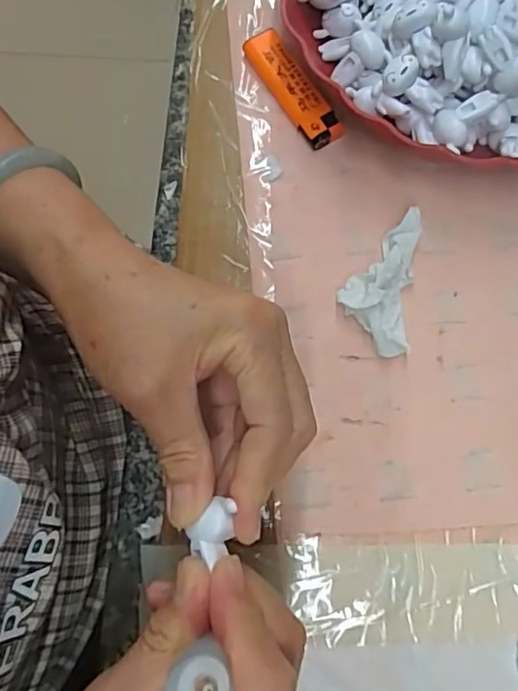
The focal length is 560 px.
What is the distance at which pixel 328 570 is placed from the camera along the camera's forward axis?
29.0cm

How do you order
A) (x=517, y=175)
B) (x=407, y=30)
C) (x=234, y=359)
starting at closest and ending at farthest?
(x=234, y=359)
(x=407, y=30)
(x=517, y=175)

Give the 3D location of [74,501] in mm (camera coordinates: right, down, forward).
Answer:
(-95, 78, 319)

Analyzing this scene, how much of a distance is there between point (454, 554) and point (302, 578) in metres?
0.076

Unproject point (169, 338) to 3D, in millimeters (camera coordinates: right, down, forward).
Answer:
(-33, -5, 218)

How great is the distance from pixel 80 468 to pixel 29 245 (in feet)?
0.434

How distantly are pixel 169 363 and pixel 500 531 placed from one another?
0.630ft

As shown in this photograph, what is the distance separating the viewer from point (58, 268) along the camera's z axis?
23.6 cm

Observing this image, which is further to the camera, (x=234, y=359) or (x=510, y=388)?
(x=510, y=388)

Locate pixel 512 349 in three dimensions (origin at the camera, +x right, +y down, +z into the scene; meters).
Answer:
(0.141, 0.001, 0.304)

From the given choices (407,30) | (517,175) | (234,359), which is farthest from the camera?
(517,175)

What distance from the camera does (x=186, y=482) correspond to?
0.228m

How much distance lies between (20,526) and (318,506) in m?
0.138

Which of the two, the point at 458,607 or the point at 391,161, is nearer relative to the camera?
the point at 458,607

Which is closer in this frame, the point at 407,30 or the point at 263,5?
the point at 407,30

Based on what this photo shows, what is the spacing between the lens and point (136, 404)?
0.219 meters

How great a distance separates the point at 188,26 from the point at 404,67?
0.151 metres

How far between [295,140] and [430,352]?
147 millimetres

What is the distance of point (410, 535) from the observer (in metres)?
0.291

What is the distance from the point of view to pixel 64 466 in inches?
12.48

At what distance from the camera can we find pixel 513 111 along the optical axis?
0.962 feet

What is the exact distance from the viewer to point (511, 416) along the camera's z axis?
0.298 metres

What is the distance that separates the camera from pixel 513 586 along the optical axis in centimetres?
28.6
